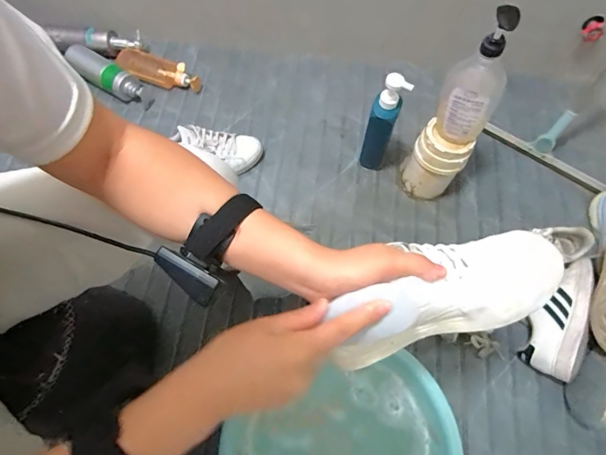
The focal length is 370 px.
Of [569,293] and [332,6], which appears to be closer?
[569,293]

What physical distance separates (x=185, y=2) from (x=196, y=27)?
0.07 meters

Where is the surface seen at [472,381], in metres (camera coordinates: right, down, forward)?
(0.341, 0.311, 0.744)

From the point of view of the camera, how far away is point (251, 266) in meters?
0.34

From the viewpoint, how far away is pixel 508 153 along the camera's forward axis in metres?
0.92

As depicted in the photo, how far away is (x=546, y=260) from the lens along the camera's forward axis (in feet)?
1.17

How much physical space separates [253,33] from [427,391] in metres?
1.12

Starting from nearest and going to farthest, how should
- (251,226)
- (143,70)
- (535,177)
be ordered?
(251,226) < (535,177) < (143,70)

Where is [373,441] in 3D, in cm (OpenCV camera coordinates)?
(12.2, 37.4, 64.5)

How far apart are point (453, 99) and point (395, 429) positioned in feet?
1.96

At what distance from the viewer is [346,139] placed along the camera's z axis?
962 millimetres

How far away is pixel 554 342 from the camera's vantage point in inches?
27.40

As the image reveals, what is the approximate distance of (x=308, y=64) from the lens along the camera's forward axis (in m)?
1.10

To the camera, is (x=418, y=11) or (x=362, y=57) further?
(x=362, y=57)

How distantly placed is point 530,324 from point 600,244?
26.6cm

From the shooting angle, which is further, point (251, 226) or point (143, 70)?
point (143, 70)

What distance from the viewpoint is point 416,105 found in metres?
0.98

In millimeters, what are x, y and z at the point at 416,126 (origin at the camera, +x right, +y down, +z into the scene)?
(296, -263, 963)

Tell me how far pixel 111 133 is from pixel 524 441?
0.87 meters

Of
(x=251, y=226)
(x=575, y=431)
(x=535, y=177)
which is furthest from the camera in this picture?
(x=535, y=177)

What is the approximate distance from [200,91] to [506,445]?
106.7 centimetres

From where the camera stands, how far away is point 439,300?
0.34m

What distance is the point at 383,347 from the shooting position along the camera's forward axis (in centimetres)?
37.4
